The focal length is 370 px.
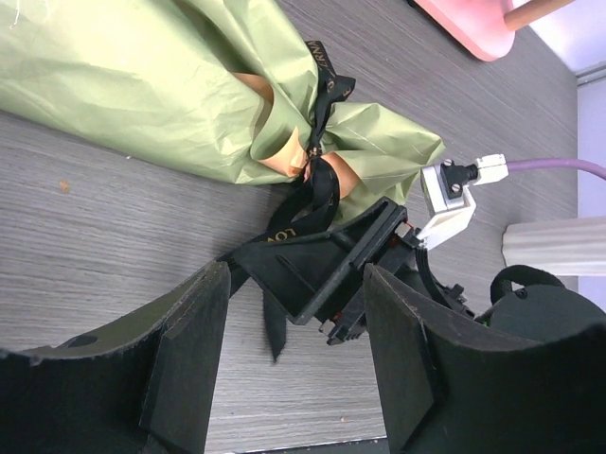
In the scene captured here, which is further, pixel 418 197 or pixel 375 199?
pixel 418 197

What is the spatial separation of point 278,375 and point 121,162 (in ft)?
0.73

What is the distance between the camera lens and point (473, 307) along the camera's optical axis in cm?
51.1

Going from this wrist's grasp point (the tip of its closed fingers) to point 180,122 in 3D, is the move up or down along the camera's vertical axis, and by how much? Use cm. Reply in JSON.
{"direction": "up", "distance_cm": 8.8}

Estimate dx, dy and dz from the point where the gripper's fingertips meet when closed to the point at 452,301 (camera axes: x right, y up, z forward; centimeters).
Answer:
(10.0, -2.9, 9.2)

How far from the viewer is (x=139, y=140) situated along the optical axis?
0.791 feet

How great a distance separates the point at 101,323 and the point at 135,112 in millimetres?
145

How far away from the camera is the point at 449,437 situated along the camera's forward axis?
72mm

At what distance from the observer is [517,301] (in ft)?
0.54

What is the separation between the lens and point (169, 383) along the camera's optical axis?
0.08 metres

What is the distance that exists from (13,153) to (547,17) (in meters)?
0.88

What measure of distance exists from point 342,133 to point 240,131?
10.5cm

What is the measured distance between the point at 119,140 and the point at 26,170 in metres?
0.07

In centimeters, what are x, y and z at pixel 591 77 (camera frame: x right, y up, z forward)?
(64.9, 34.3, 83.1)

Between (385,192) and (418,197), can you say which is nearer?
(385,192)

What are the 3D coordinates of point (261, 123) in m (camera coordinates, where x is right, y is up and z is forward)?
(-0.032, 0.080, 0.281)

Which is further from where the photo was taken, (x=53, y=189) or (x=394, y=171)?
(x=394, y=171)

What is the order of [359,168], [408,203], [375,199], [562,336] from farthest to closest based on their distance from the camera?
[408,203] > [375,199] > [359,168] > [562,336]

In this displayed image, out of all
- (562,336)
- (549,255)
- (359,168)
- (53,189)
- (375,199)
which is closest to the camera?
(562,336)

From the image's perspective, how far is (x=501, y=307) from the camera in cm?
16.5

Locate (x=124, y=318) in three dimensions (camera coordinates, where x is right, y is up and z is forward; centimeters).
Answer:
(-4.4, -2.2, 9.0)

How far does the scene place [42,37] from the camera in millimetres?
193

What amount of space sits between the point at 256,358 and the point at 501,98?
569 mm

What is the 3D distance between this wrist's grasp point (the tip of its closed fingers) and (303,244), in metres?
0.11

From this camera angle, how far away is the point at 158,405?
7.7 cm

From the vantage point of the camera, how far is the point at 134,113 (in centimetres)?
23.0

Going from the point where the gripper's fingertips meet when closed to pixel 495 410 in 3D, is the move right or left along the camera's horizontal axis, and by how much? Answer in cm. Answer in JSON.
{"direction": "right", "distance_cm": 3.3}
